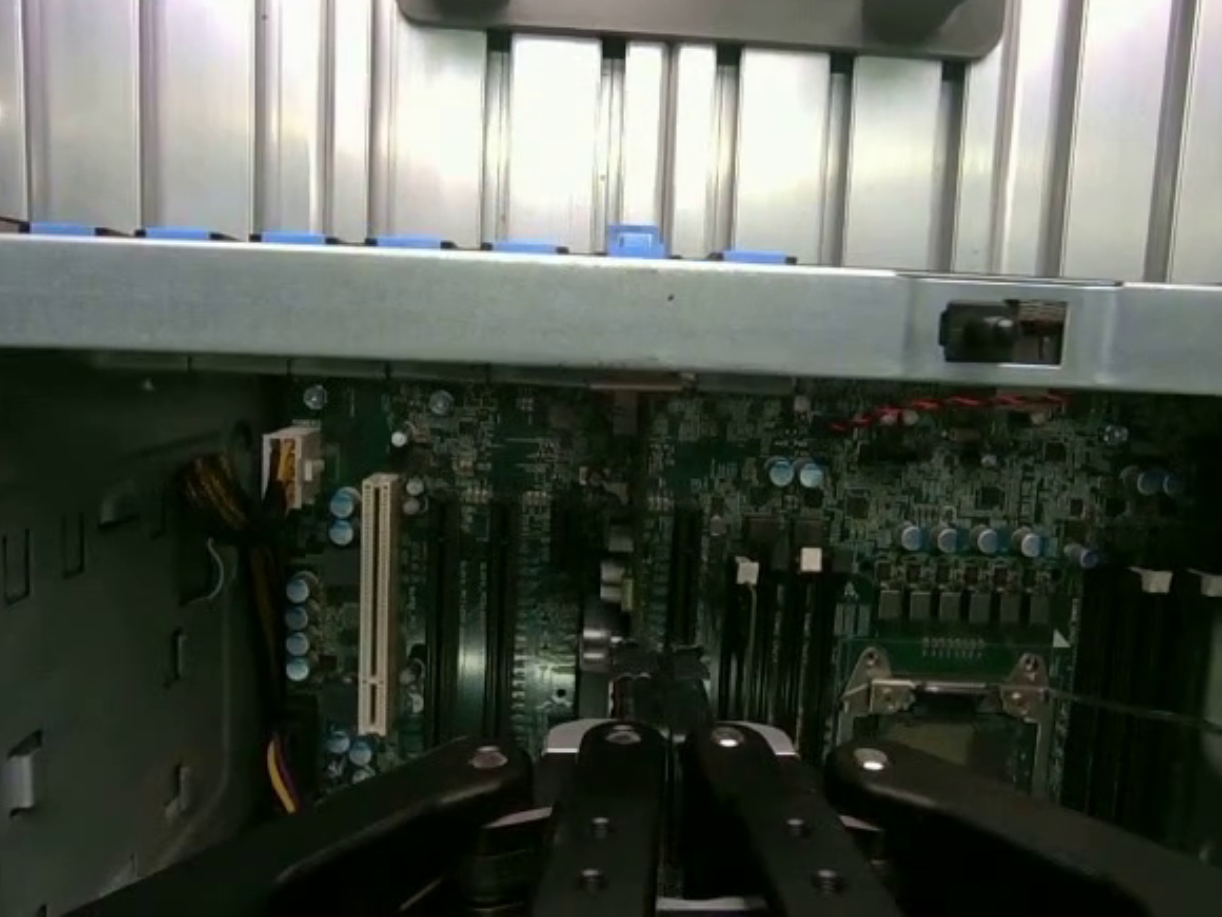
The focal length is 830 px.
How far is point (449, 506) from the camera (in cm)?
27.6
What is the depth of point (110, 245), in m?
0.123
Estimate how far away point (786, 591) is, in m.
0.279
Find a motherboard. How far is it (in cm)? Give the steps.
Pixel: (831, 563)
Edges: (284, 585), (1081, 590)
Apparent size = sqrt((1081 - 284)^2 + (590 - 585)^2) = 797 px
Physical size ≈ 27.2 cm
Distance from the camera = focal length * physical size / apparent size = 830 * 27.2 / 797 = 28.3 cm
